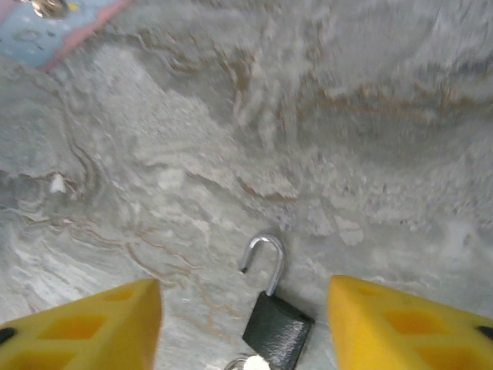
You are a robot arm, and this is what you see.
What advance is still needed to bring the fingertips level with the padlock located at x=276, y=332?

0.045 metres.

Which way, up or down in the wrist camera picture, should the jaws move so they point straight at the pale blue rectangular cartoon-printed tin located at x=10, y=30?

Up.

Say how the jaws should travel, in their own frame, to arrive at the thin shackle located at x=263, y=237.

Right 0.012 metres, then down 0.041 metres, then forward 0.082 metres.

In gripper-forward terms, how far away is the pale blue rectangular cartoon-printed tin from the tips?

0.226 metres.

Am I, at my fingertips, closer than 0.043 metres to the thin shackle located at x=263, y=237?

No.

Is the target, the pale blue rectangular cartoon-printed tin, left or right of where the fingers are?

Left.

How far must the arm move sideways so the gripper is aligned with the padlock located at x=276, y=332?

Right 0.017 metres.

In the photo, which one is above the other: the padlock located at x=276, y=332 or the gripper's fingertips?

The gripper's fingertips.

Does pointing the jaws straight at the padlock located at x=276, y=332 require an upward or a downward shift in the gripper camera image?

Down.

